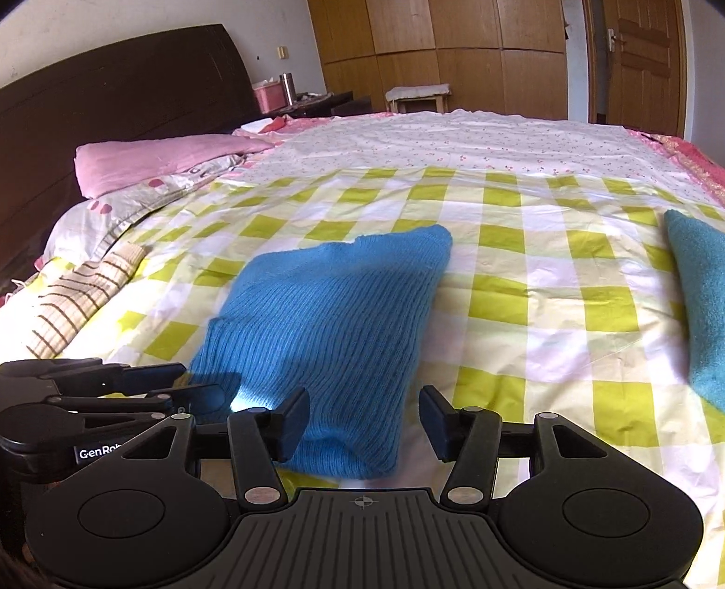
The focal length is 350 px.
* **point (116, 240) vs point (213, 171) nearer:** Point (116, 240)
* **measured depth of point (183, 113):** 112.8cm
* **measured depth of point (607, 116):** 187.4cm
